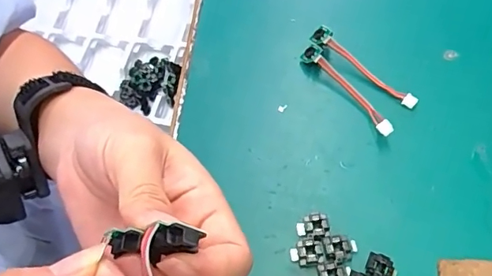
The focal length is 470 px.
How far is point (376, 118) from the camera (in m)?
0.315
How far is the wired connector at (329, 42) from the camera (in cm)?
32.8
